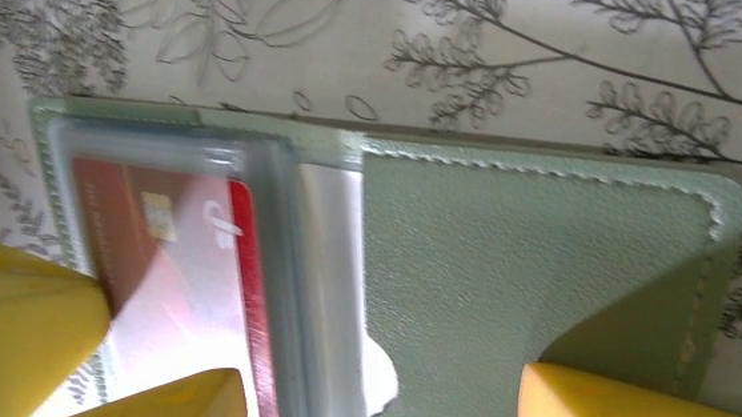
For someone behind the camera facing the same way, is the white logo on their right-hand side?
[1] no
[2] yes
1

Would the white logo survive a crop that discards the right half of the image?
[1] no
[2] yes
2

